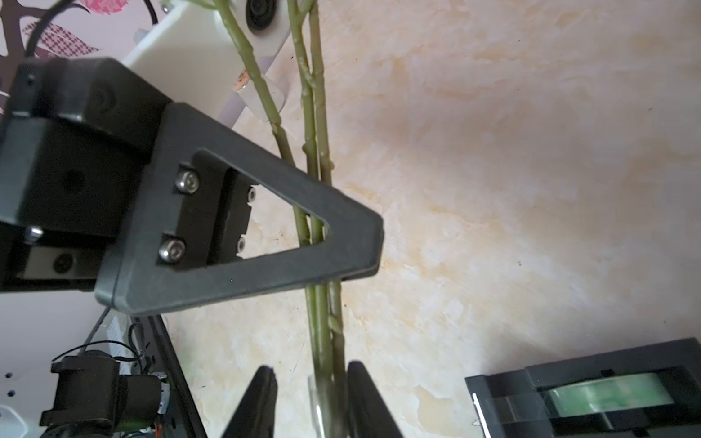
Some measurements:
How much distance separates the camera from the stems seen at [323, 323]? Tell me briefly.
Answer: That's 9.5 cm.
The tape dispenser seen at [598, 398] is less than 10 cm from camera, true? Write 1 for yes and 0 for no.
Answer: 0
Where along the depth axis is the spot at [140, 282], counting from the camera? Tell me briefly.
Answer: Around 8.4 cm.
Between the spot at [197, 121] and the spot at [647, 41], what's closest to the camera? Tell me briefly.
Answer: The spot at [197, 121] is closer to the camera.
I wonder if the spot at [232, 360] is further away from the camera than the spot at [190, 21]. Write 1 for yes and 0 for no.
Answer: 1
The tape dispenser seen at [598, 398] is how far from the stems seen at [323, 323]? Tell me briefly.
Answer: Best guess: 16.6 cm.
